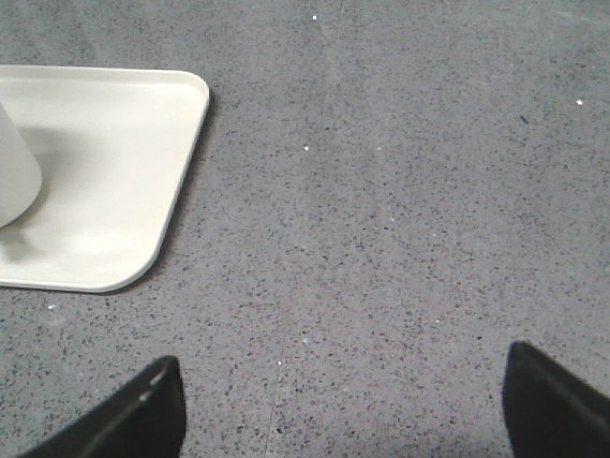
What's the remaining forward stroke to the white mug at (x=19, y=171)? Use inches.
10.2 inches
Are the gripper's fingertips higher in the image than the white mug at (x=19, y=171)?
no
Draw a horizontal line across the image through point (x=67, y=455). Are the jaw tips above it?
yes
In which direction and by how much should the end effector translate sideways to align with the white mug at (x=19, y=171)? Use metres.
left by 0.224 metres
